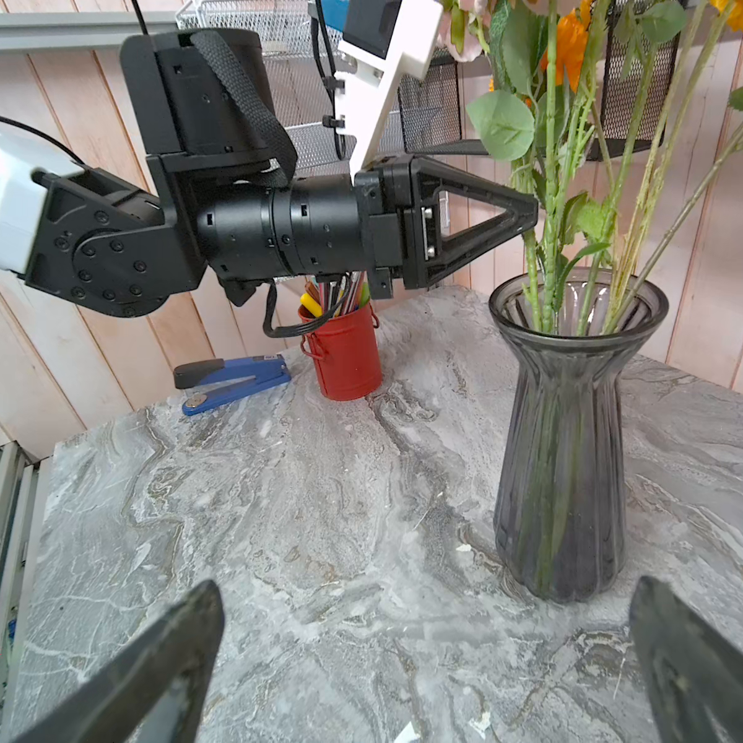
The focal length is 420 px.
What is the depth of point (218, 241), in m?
0.242
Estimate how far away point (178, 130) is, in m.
0.215
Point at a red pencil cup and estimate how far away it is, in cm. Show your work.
Location: (340, 347)
Opposite edges: (333, 319), (368, 394)
Size in pixels = √((368 - 333)² + (394 - 319)²) = 83 px
Real size ≈ 11.1 cm
Depth = focal length × real size / size in pixels = 420 × 11.1 / 83 = 56.2 cm
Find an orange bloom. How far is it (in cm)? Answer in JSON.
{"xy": [575, 24], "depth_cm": 22.7}
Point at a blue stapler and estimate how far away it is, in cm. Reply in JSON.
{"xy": [265, 369], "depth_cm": 62.0}
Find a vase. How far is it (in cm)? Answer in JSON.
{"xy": [563, 491], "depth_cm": 27.9}
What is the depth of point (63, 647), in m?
0.335
